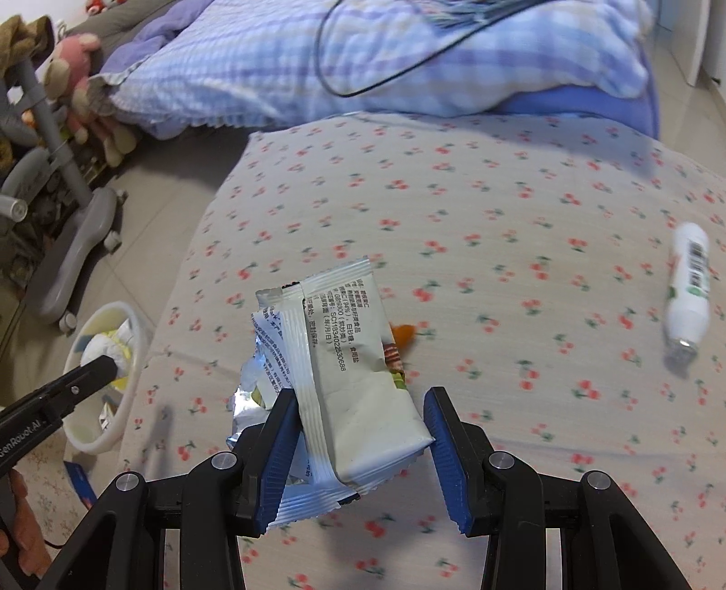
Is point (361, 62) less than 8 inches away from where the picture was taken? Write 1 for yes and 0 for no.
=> 0
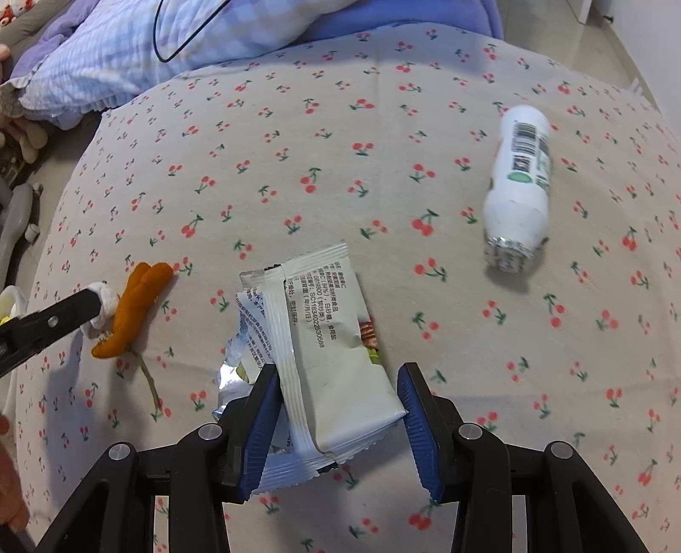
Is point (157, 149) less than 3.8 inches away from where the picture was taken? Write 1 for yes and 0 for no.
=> 0
